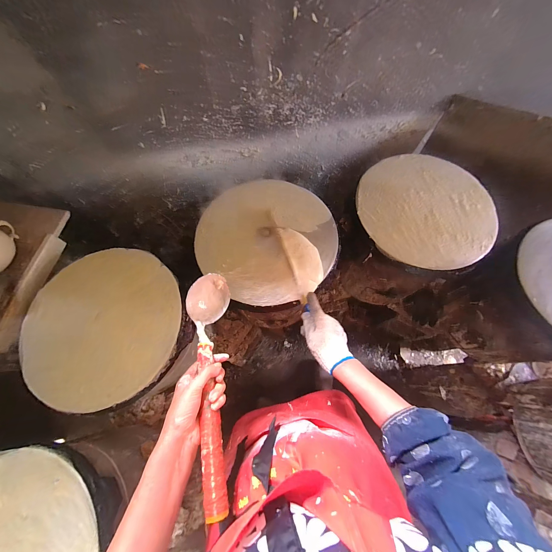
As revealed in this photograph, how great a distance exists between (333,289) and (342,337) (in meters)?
0.535

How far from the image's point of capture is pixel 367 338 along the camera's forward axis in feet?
4.959

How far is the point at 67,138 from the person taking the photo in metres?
0.694

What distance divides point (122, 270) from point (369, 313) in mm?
1298

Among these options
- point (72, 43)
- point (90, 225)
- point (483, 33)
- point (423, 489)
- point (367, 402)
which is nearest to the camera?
point (423, 489)

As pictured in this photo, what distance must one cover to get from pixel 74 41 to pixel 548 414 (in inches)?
62.96

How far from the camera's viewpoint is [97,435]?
0.692 meters

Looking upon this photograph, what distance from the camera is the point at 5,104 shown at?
58.7 cm

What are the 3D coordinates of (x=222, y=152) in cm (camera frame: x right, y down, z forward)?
(-17.3, -39.9, 79.5)

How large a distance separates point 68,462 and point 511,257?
1.191m

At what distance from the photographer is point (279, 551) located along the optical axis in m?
0.221

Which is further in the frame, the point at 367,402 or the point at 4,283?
the point at 4,283

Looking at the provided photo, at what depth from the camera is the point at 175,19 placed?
0.493 m

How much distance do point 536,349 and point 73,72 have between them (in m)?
1.389

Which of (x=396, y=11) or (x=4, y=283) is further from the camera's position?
(x=4, y=283)

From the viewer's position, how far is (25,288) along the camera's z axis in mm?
703

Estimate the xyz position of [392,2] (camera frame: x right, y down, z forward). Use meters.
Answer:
(0.248, -0.584, 0.524)

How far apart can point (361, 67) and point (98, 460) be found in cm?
114.2

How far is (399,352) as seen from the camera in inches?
57.74

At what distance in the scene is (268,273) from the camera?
663 mm

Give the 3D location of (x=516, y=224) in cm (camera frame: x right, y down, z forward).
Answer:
(99.8, -21.4, 102.0)

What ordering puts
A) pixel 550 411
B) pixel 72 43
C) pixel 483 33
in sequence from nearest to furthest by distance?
1. pixel 72 43
2. pixel 483 33
3. pixel 550 411

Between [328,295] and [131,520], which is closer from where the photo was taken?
[131,520]
